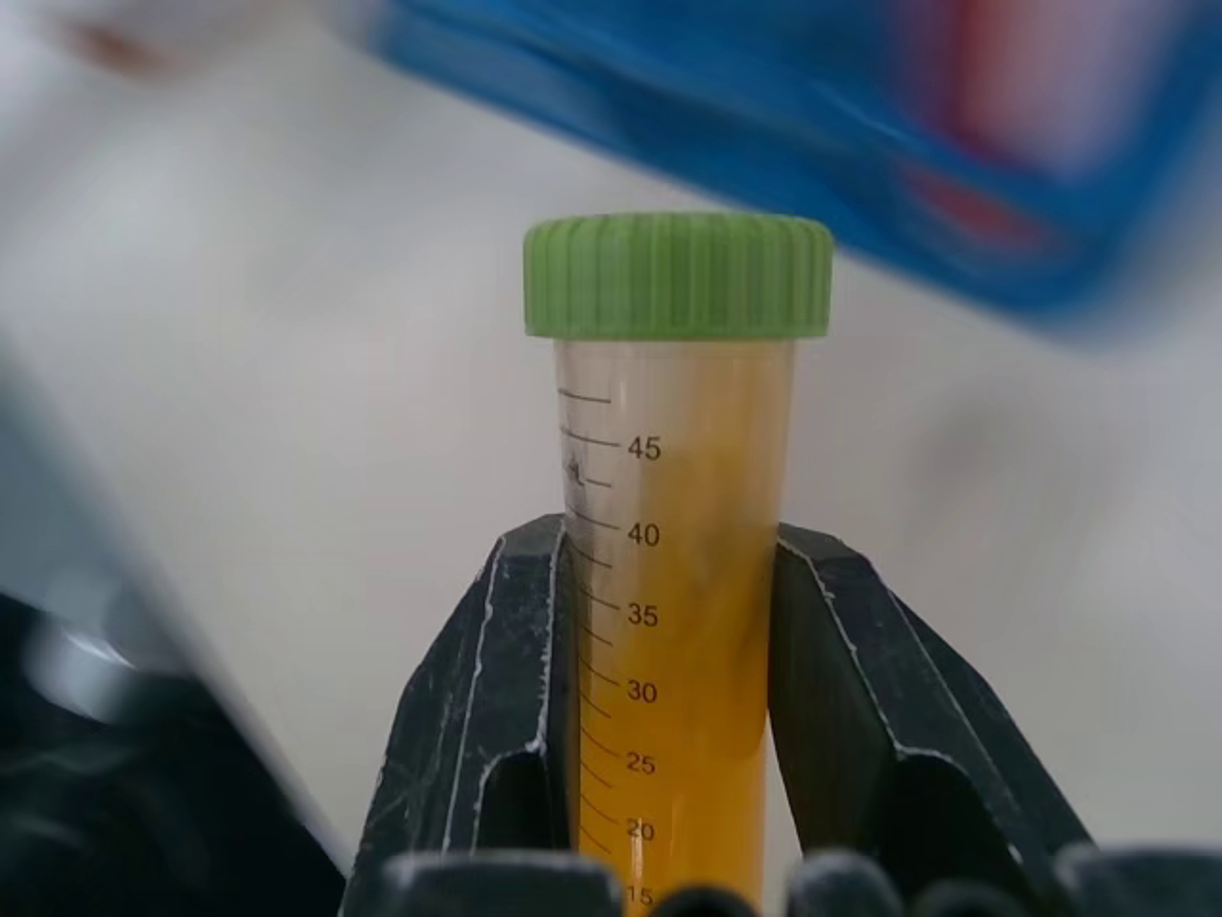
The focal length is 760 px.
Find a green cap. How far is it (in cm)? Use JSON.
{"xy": [625, 276], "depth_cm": 7.3}
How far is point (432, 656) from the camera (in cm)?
6.9
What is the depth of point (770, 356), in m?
0.078
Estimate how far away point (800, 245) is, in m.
0.075
